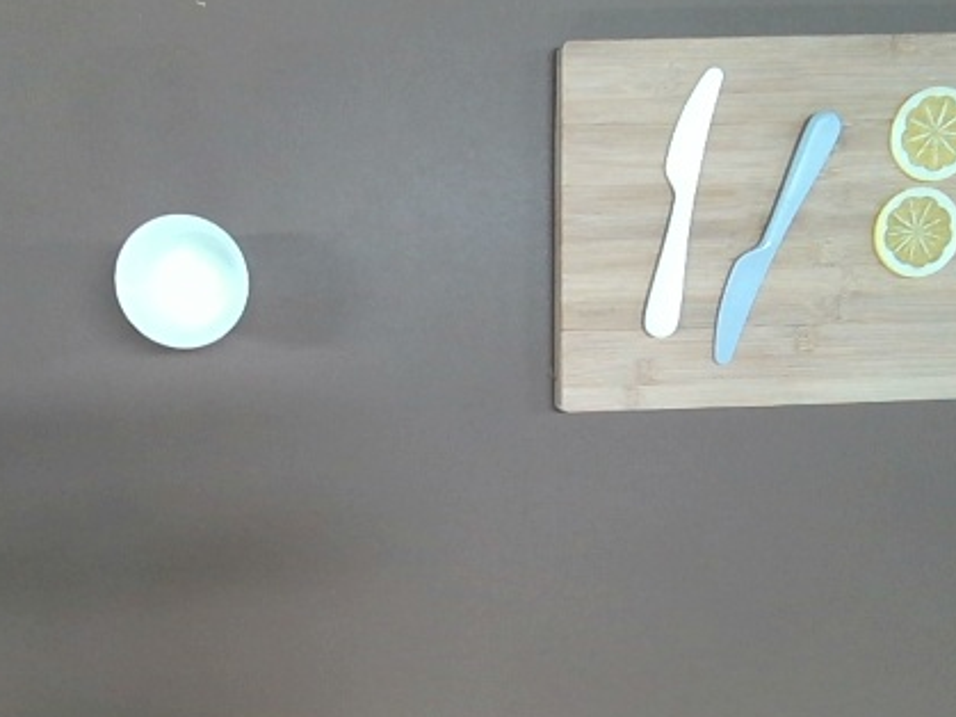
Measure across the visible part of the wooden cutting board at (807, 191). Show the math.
True span ~ 23.8 cm
Opposite edges: (805, 37), (812, 402)
Apparent span = sqrt((812 - 805)**2 + (402 - 37)**2) = 365 px
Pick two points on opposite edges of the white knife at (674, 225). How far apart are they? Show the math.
True span ~ 16.6 cm
Opposite edges: (654, 336), (701, 78)
Apparent span = sqrt((701 - 654)**2 + (336 - 78)**2) = 262 px
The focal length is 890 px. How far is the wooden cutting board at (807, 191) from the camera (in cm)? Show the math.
Distance = focal length * true span / apparent span = 890 * 23.8 / 365 = 58.0 cm
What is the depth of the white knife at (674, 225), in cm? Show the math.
Distance = focal length * true span / apparent span = 890 * 16.6 / 262 = 56.4 cm
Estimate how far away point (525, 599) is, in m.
0.625
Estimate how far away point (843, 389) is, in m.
0.601
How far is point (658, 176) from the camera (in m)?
0.570
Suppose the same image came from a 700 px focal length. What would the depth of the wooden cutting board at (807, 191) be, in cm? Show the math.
Distance = focal length * true span / apparent span = 700 * 23.8 / 365 = 45.6 cm
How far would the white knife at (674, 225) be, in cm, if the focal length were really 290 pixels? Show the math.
Distance = focal length * true span / apparent span = 290 * 16.6 / 262 = 18.4 cm
